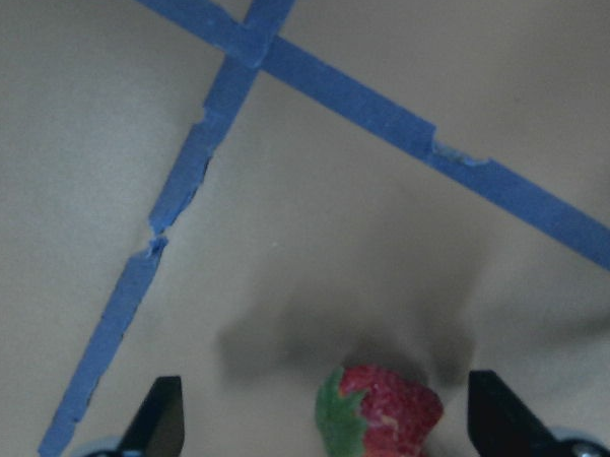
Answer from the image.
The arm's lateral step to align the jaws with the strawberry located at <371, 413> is 1.1 cm right.
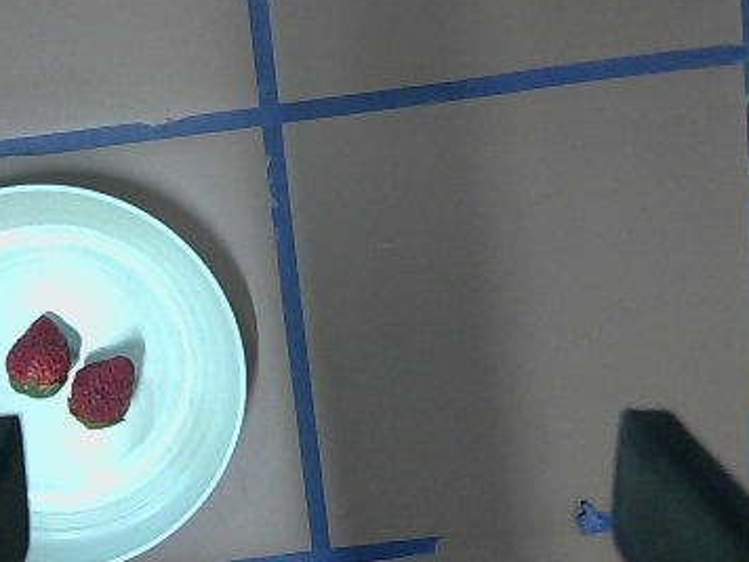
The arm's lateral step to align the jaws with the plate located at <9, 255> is 13.7 cm left.
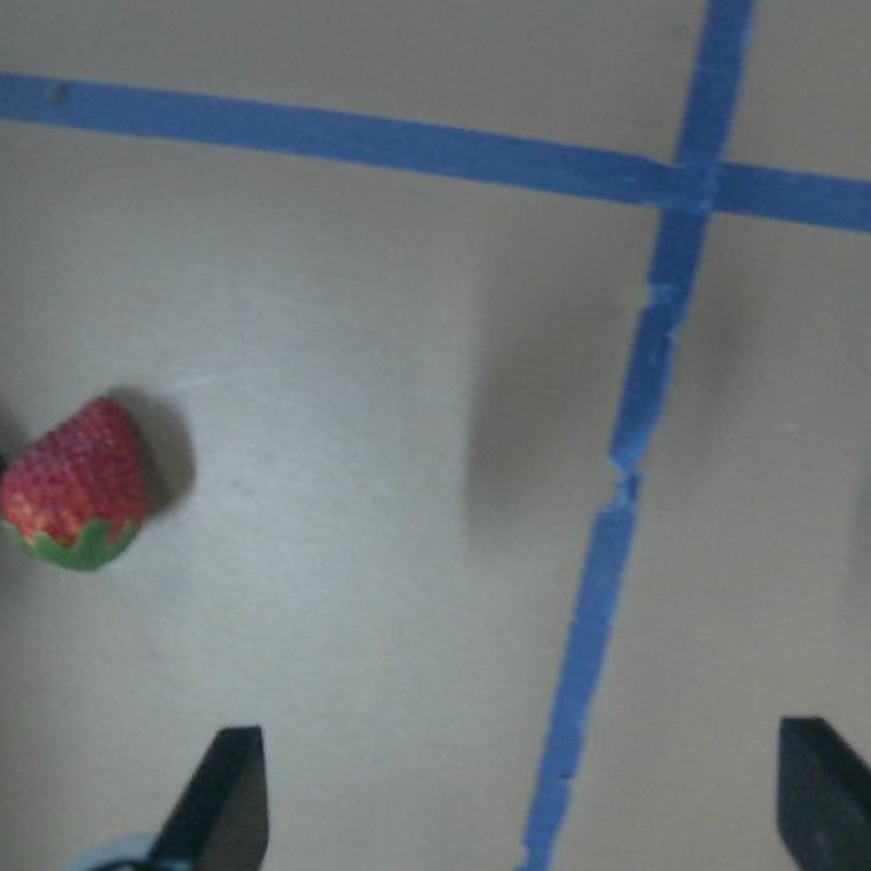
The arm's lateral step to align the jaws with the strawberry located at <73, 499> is 9.5 cm left.
